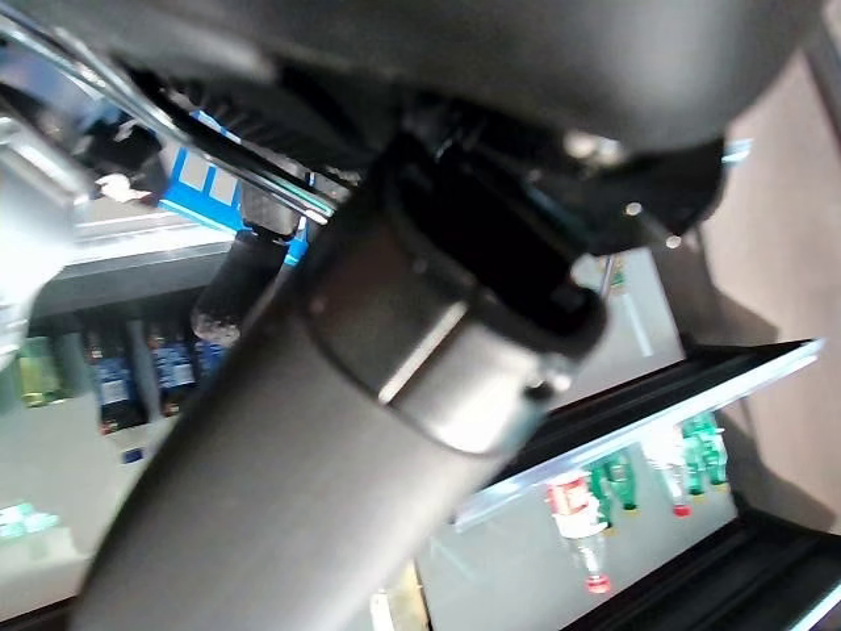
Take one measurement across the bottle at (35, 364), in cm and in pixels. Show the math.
Physical size: about 10.4 cm
Edge pixels: (29, 338), (45, 404)
Apparent size = sqrt((45 - 29)^2 + (404 - 338)^2) = 68 px
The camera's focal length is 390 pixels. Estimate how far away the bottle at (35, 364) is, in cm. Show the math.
Depth = focal length * physical size / apparent size = 390 * 10.4 / 68 = 59.6 cm
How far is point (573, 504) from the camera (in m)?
0.608
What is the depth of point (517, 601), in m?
0.788
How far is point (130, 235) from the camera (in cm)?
45.0
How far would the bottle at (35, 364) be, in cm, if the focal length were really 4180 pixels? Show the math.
Depth = focal length * physical size / apparent size = 4180 * 10.4 / 68 = 639.3 cm
